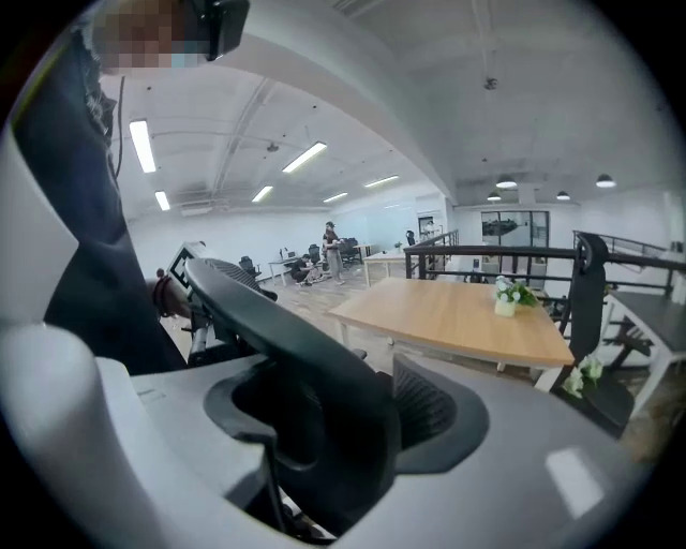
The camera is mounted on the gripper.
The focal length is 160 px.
What's the distance to the point at (x=279, y=173) from the camera position? In feet, please. Leave out the unit.
14.3

Does the camera see the point at (x=252, y=163) at a greater distance than the point at (x=341, y=213)?
no

the point at (x=269, y=249) or the point at (x=355, y=162) nearer to camera
point at (x=355, y=162)

Say whether the point at (x=304, y=270) sits closer to the lens than the point at (x=430, y=165) does.
no

How far apart are the point at (x=304, y=270) and the point at (x=430, y=165) in real space, point to point? In feet, please. Leave out the unit.
13.0

dist the point at (x=252, y=163) to the point at (x=355, y=162)? In feet, please. Leave out the unit.
10.0

